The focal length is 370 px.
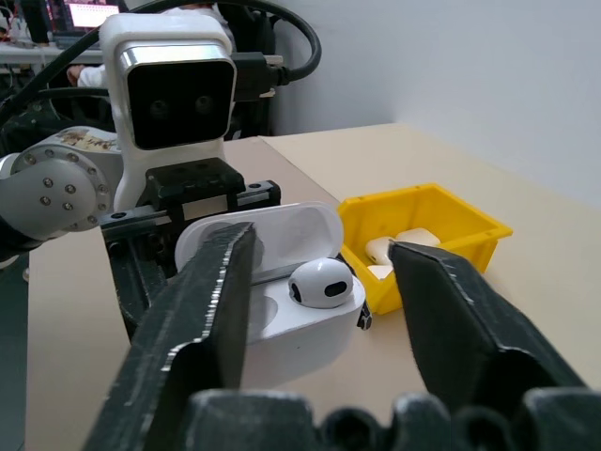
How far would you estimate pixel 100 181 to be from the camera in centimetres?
20.9

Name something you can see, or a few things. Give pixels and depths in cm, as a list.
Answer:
- small glossy white hinged case (282, 282): 12.3 cm
- seated white earbud (321, 282): 10.9 cm

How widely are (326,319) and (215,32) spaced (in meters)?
0.110

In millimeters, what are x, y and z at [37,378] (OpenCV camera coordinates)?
(-194, 117, 275)

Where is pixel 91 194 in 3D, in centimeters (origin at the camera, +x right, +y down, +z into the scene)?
(-11.8, -1.6, 21.3)

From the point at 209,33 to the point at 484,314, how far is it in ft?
0.421

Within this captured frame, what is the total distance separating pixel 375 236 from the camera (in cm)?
43.1

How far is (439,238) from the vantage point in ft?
1.449

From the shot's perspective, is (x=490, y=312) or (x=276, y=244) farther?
(x=276, y=244)

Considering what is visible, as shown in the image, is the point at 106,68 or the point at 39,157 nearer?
the point at 106,68

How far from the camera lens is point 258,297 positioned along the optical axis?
0.116 metres

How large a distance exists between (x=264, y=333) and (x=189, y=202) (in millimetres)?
62

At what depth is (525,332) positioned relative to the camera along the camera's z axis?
0.205ft

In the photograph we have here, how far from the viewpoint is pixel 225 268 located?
7.2 centimetres

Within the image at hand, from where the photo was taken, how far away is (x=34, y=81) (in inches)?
7.46

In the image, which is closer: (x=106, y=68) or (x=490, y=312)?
(x=490, y=312)

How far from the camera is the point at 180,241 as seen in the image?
0.128m

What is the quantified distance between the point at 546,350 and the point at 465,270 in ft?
0.064
